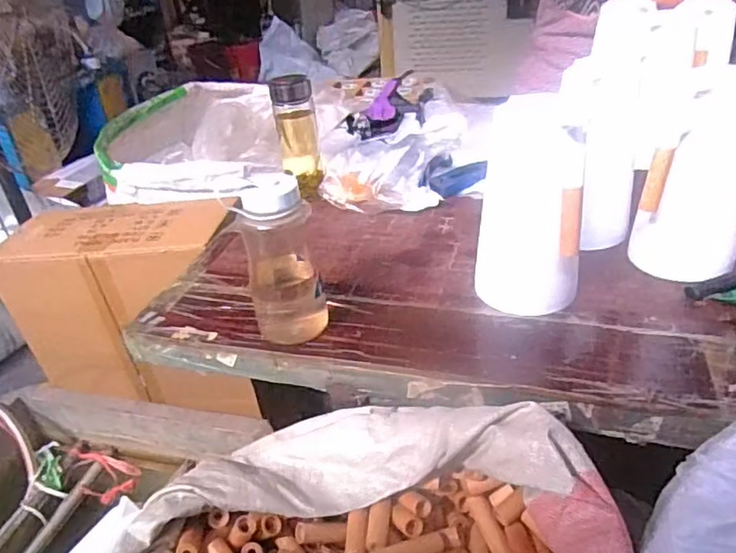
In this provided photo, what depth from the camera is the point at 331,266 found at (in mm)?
861

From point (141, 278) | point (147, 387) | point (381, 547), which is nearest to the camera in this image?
point (381, 547)

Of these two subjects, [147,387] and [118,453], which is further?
[147,387]

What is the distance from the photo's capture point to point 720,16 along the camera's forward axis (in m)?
1.062

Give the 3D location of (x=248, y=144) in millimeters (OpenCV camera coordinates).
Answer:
(-290, -317, 1442)

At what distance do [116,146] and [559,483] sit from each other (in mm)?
1208

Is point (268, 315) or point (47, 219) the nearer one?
point (268, 315)

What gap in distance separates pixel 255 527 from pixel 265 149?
41.66 inches

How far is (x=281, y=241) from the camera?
66.9 centimetres

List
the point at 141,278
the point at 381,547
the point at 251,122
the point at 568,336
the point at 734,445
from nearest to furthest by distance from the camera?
the point at 734,445 < the point at 381,547 < the point at 568,336 < the point at 141,278 < the point at 251,122

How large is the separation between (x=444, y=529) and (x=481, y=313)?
0.883 ft

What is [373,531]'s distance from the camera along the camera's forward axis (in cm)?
60.7

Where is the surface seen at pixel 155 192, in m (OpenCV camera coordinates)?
(-0.427, -0.166, 1.186)

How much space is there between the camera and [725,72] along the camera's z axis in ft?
3.484

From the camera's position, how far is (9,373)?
1.600 m

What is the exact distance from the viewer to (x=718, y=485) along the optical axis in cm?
50.0

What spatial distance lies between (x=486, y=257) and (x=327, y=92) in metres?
0.976

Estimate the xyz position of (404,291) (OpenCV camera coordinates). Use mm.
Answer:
(49, 22, 809)

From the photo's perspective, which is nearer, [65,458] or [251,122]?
[65,458]

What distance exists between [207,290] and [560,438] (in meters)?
0.494

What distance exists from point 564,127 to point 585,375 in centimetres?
27.2

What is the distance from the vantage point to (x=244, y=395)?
1118 millimetres

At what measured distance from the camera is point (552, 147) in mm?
669
